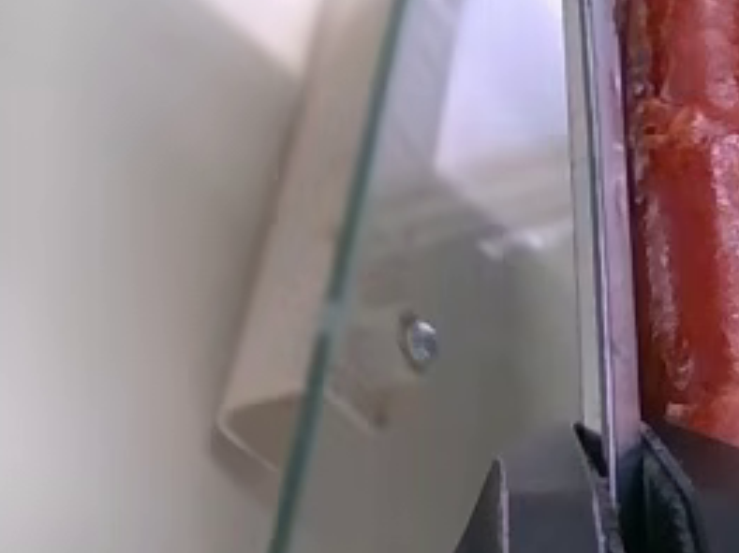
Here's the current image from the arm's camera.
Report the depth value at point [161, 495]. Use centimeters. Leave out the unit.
19
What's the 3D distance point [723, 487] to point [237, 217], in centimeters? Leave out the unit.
16
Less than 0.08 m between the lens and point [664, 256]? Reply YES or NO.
NO
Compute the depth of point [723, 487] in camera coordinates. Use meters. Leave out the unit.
0.08
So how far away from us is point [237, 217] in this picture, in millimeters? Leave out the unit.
229
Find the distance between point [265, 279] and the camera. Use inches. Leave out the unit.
9
